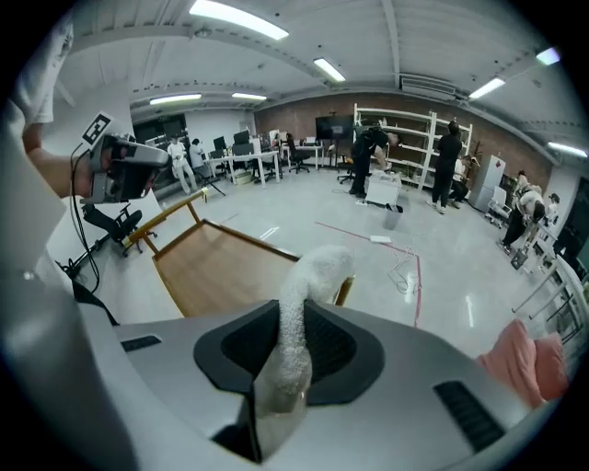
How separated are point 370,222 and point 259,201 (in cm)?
183.9

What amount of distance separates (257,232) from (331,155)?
13.164 ft

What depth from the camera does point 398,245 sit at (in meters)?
1.312

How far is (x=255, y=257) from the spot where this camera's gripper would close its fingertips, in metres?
0.314

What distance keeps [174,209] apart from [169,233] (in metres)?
2.040

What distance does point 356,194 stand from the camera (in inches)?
94.82

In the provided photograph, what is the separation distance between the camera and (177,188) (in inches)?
154.08

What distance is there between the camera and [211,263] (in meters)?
0.394

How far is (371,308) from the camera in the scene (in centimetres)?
84.1

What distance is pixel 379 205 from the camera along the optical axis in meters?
2.061

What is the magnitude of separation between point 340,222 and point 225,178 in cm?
443.5

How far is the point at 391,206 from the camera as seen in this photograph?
1505 millimetres

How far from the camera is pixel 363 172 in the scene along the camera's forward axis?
2.108 metres

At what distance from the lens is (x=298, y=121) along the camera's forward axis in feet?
14.044

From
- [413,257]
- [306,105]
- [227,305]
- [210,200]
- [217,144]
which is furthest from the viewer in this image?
[306,105]

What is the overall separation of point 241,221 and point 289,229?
752 millimetres

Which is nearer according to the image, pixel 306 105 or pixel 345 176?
pixel 345 176

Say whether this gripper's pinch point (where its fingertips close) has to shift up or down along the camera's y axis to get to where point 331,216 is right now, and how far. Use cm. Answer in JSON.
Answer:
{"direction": "up", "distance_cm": 29.7}

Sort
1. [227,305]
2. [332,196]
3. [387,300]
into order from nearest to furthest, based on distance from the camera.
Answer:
[227,305] → [387,300] → [332,196]

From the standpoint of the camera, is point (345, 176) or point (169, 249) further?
point (345, 176)

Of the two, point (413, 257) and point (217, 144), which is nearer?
point (413, 257)

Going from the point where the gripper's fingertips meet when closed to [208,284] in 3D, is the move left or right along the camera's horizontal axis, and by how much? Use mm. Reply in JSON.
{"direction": "left", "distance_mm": 227}

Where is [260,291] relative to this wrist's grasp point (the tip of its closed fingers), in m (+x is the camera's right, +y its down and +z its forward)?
(-0.073, 0.083, 0.209)

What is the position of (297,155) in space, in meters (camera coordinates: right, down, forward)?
(0.109, -2.307, 3.757)

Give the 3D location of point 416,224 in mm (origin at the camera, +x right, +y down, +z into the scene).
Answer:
(1746, -149, 1602)

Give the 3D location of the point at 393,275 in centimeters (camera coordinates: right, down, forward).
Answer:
(86.1, 35.7, 102.9)

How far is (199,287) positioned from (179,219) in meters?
2.676
